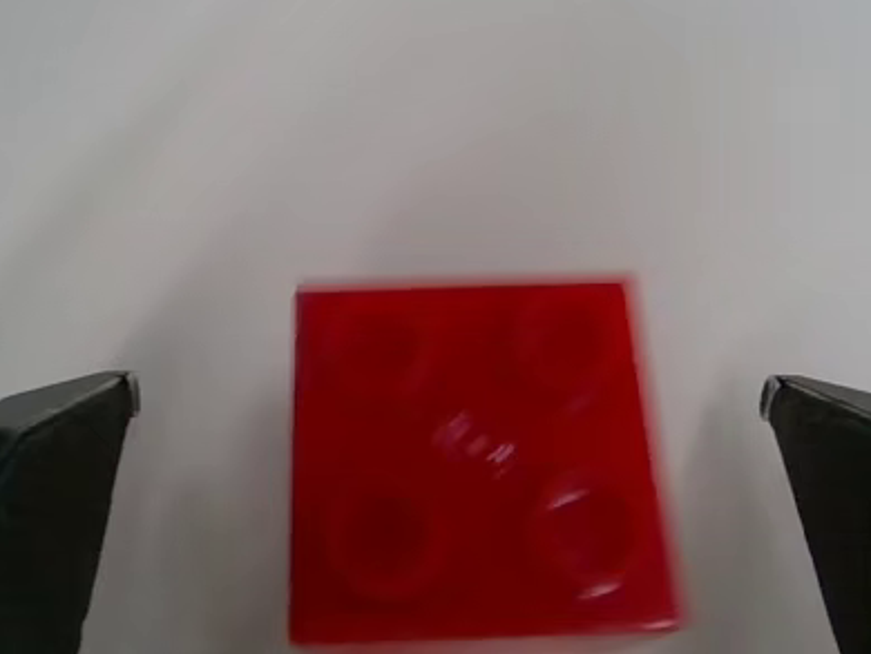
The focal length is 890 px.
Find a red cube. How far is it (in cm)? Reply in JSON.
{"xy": [479, 496], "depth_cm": 7.7}
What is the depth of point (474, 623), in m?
0.074
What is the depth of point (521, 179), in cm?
12.8
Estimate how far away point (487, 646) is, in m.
0.078
